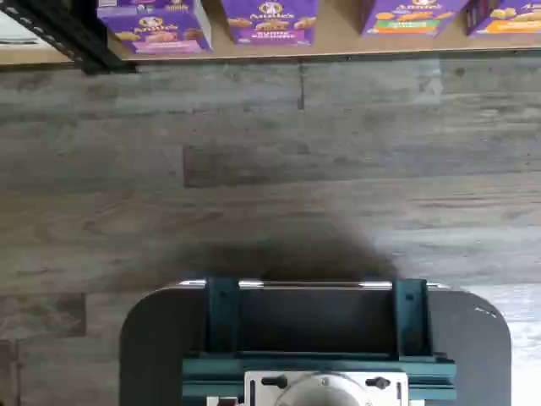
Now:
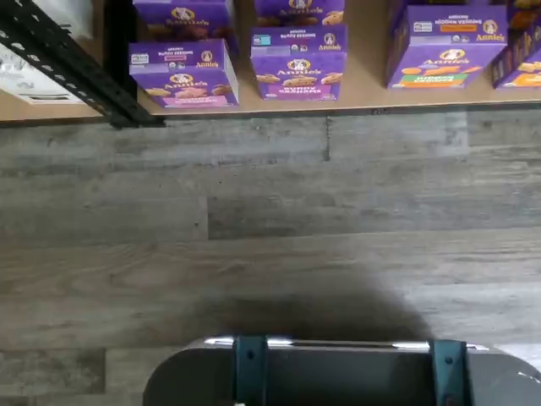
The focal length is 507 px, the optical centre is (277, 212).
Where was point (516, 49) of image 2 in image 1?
out of view
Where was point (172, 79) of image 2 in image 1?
[142, 22]
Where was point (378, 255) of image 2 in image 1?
[350, 202]
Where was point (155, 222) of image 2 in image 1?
[130, 170]
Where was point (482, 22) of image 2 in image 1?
out of view
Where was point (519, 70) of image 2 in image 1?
[491, 17]
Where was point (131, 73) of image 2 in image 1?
[99, 16]
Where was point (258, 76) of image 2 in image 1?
[229, 20]
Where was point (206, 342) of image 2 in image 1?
[180, 283]
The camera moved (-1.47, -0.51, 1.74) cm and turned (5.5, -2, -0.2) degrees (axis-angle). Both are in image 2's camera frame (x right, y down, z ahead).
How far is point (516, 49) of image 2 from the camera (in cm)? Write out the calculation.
In image 1: out of view, so can't triangulate
Estimated depth ≈ 81.5 cm
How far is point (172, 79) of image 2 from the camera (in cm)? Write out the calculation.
In image 1: (142, 22)
Lens distortion: small
With the camera's turn undone = (142, 22) rotated by (-5.5, 2, 0.2) degrees = (165, 77)
Shift in x = 165 - 172 = -7 px, too small to triangulate
Estimated depth ≈ 76.7 cm
